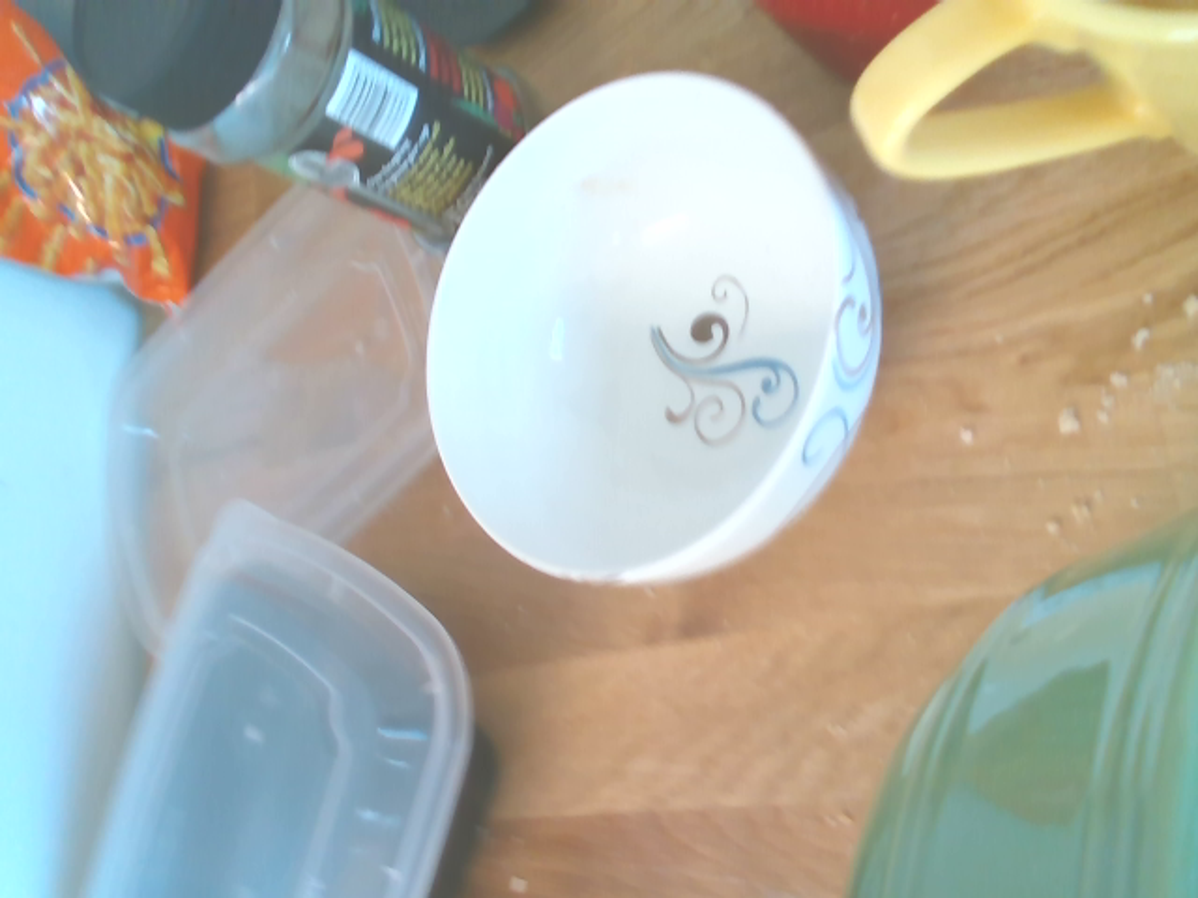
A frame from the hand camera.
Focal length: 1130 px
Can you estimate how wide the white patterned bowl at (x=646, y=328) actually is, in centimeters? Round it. 14 cm
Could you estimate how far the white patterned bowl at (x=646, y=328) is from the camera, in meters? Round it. 0.37 m
